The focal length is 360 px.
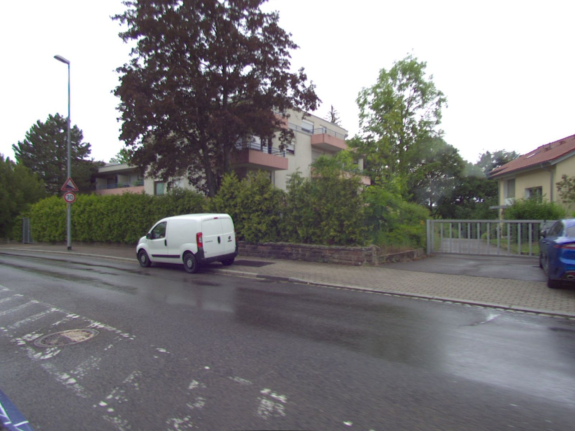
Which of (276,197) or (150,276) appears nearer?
(150,276)

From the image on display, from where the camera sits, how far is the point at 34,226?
2666 centimetres

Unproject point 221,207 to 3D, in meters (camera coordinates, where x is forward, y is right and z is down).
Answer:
(14.00, -2.60, -0.30)

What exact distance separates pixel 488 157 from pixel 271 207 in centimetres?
6190

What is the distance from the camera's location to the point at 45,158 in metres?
36.4

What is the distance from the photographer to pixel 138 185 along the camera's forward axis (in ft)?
119

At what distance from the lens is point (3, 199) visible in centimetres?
2827

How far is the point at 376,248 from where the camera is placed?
11.4 meters

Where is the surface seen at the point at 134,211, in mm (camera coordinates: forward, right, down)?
(17974, -7776, -224)

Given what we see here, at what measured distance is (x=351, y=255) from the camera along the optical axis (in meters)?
11.0

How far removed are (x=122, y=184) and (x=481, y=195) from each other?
50.7 meters

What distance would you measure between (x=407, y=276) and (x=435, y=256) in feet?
14.0

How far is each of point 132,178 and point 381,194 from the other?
33.4 m

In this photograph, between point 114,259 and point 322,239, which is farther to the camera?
point 114,259

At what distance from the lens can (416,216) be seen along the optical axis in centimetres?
1534

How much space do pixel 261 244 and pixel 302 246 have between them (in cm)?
183

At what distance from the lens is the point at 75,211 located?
74.2 ft

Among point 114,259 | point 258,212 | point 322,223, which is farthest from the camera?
point 114,259

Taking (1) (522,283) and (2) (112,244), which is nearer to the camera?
(1) (522,283)

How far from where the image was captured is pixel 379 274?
9.42m

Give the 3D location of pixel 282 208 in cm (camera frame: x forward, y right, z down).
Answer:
(1273, -17, -24)

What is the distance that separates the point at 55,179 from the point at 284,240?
3600cm

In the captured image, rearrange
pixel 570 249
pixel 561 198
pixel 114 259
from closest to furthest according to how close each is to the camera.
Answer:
1. pixel 570 249
2. pixel 114 259
3. pixel 561 198
